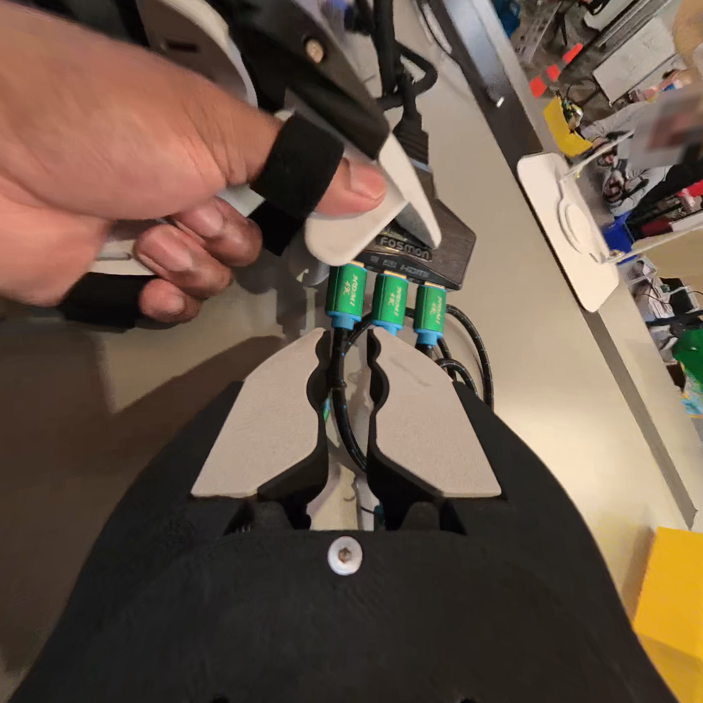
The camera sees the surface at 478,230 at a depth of 12.4 in.
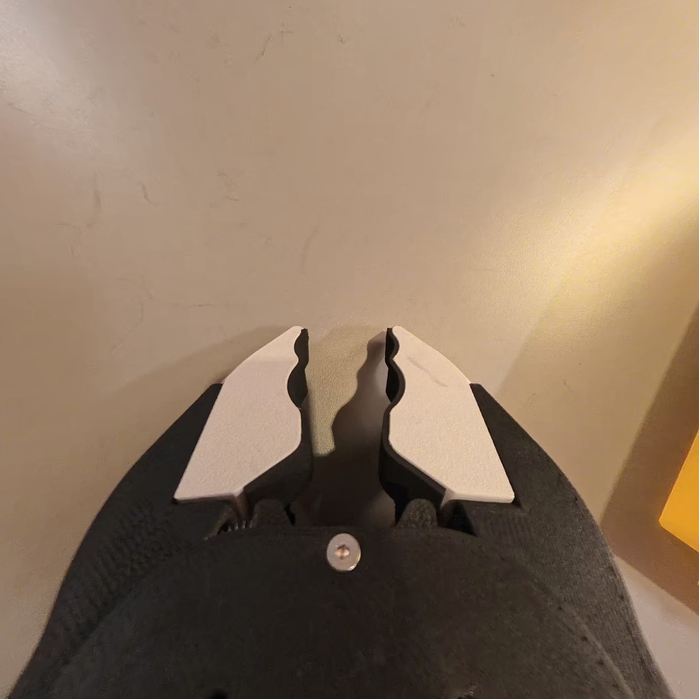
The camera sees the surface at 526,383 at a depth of 5.9 in.
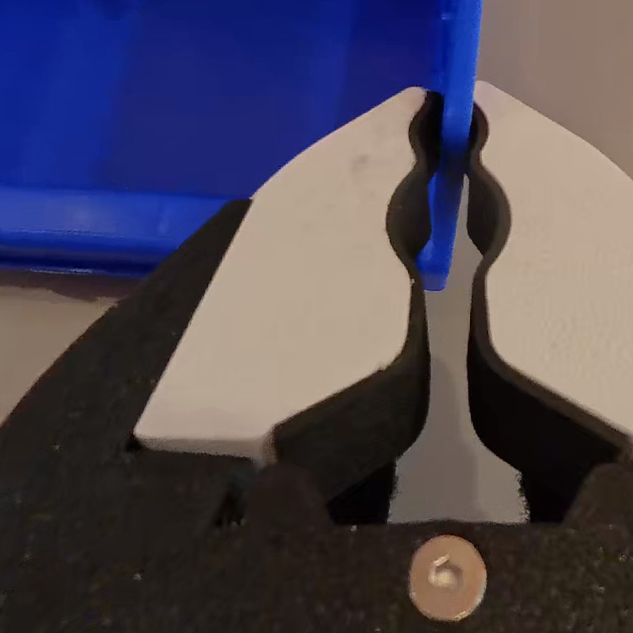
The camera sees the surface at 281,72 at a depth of 8.6 in.
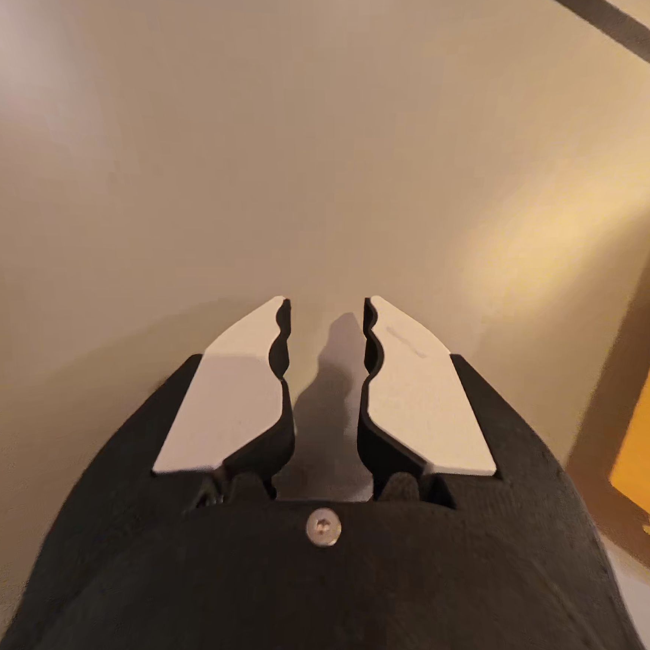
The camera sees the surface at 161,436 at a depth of 2.8 in.
